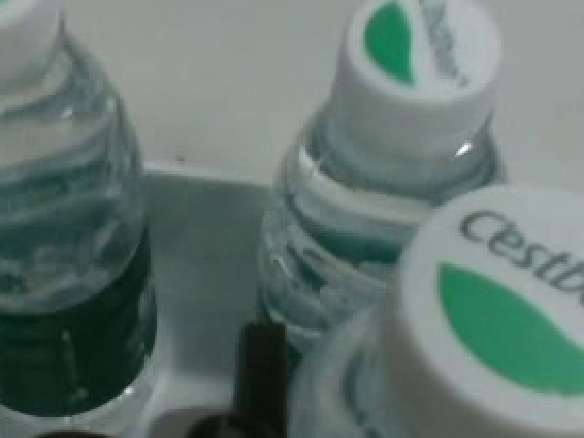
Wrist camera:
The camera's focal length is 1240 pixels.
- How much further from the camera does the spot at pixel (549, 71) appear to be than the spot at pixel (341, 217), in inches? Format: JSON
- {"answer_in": 8.8}
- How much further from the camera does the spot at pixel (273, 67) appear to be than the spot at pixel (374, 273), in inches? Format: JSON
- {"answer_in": 8.4}
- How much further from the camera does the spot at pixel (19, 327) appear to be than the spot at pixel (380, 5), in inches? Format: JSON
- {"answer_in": 2.8}
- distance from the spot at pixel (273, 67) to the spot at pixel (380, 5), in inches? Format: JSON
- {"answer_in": 9.5}
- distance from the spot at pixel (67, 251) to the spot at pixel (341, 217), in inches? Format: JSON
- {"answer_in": 2.9}
